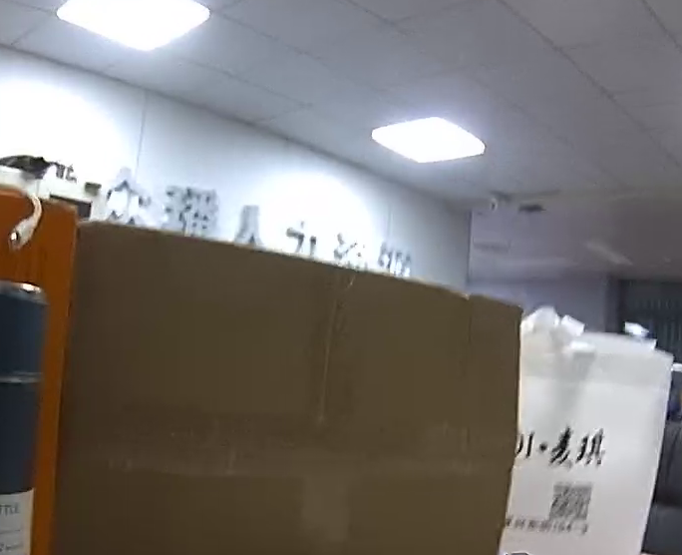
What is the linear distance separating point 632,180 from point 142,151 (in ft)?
11.159

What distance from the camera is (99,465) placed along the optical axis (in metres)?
0.447

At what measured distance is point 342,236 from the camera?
18.229 feet

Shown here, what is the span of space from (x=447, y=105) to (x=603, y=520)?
3.887 metres

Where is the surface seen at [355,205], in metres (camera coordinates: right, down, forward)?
(0.114, -0.552, 5.681)

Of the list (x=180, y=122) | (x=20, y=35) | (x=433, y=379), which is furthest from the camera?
(x=180, y=122)

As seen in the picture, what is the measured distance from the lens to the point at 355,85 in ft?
14.046

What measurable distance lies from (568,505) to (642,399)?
137mm

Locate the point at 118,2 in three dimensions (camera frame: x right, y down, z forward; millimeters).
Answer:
(-1039, -1368, 3353)

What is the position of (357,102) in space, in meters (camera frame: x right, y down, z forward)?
(0.115, -1.081, 4.524)

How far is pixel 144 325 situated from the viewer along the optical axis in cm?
47.5

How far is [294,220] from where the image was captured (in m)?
5.255

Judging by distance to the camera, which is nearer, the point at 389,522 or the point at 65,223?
the point at 65,223

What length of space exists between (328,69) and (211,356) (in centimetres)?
378.4

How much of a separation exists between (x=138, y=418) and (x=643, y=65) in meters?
3.628

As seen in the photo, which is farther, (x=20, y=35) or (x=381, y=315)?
(x=20, y=35)

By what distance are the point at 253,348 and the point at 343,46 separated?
3.497 meters

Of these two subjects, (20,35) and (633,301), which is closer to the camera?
(20,35)

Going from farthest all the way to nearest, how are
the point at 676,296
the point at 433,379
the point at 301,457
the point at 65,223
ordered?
the point at 676,296 → the point at 433,379 → the point at 301,457 → the point at 65,223

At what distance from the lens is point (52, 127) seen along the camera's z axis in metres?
4.025

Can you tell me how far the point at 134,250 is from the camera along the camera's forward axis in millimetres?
478

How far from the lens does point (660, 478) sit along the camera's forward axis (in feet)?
5.670

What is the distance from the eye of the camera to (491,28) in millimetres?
3382
